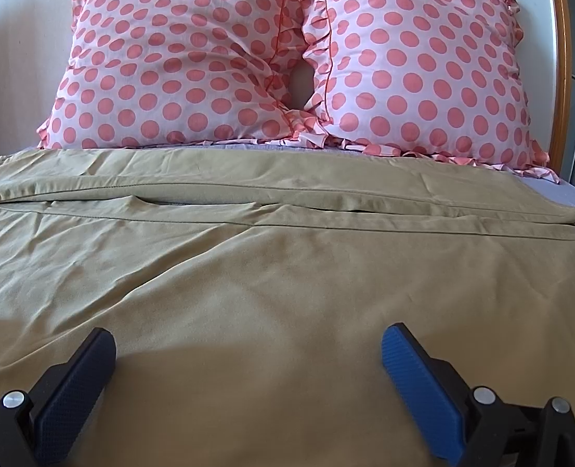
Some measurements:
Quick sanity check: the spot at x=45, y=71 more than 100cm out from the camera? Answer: no
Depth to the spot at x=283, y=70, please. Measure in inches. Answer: Its depth is about 20.8in.
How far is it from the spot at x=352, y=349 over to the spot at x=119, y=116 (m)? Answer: Roughly 0.450m in a straight line.
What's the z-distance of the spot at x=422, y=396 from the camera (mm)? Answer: Estimated at 80mm.
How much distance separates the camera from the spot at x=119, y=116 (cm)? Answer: 40.3cm.
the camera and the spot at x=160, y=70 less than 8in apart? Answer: no
